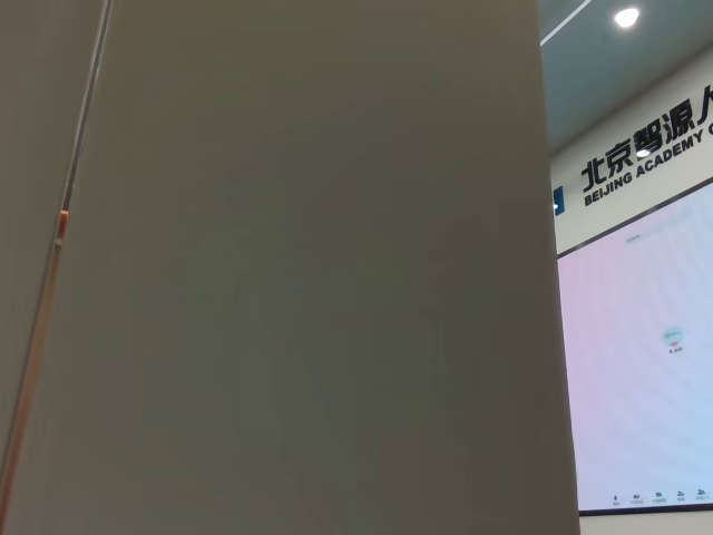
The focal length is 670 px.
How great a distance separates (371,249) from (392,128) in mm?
111

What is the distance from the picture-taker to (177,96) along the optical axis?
1.574 feet

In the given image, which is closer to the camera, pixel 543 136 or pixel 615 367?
pixel 543 136

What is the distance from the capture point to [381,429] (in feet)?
1.514

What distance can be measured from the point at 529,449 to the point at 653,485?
5681mm

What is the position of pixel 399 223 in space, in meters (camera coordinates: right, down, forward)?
(0.027, -0.036, 0.523)

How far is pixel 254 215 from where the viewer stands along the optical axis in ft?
1.554

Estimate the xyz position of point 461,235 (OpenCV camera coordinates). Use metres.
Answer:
(0.079, -0.027, 0.545)

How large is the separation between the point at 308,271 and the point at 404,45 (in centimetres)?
23.5

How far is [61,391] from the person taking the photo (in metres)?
0.387

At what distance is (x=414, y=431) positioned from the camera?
471mm

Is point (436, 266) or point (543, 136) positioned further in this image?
point (543, 136)

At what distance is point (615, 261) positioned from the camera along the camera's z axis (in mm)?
5801

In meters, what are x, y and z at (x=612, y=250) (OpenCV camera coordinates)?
(2.135, -0.164, 5.844)

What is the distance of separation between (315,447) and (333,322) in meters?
0.086

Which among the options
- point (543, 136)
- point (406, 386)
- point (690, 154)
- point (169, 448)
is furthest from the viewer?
point (690, 154)

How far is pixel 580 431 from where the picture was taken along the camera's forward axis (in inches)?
237.53

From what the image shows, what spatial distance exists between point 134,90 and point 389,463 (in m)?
0.308

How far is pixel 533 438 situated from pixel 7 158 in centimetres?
40.7

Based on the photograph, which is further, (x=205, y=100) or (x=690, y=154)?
(x=690, y=154)

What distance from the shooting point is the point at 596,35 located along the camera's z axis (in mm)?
5313

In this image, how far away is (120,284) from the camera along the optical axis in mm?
420

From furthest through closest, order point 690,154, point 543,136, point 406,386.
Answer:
point 690,154, point 543,136, point 406,386
